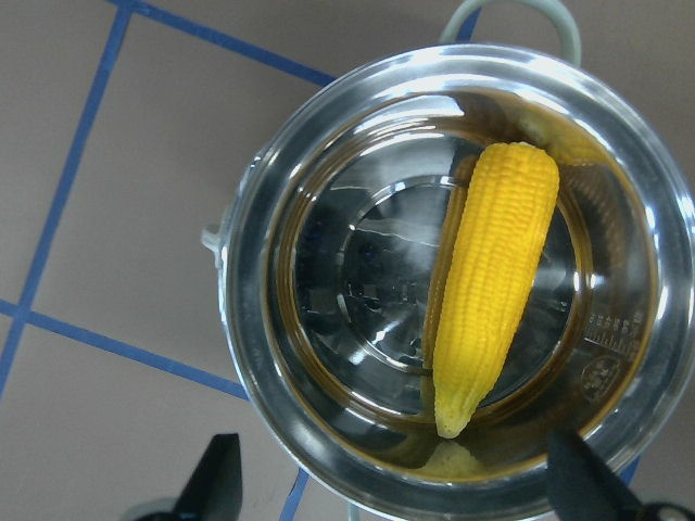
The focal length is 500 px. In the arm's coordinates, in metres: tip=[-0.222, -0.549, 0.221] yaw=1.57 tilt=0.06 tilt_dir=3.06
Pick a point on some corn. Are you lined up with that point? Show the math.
Corn: at (513, 192)
Spot straight below the gripper: (367, 334)
Offset right in the picture: about 0.081 m
Offset up in the picture: about 0.091 m
Picture right, in the arm's axes = (cos(yaw), sin(yaw)) = (cos(1.57), sin(1.57)) = (0.001, 1.000)
Picture up, in the arm's axes = (-sin(yaw), cos(yaw)) = (-1.000, 0.001)
Move = offset right * picture right + offset up * picture up = 0.081 * (0.001, 1.000) + 0.091 * (-1.000, 0.001) = (-0.091, 0.081) m
Target = tip + move = (-0.222, -0.549) + (-0.091, 0.081) = (-0.313, -0.468) m
Distance to move = sqrt((-0.091)^2 + 0.081^2) = 0.122 m
Lined up (within 0.02 m)? 0.122 >= 0.02, so no
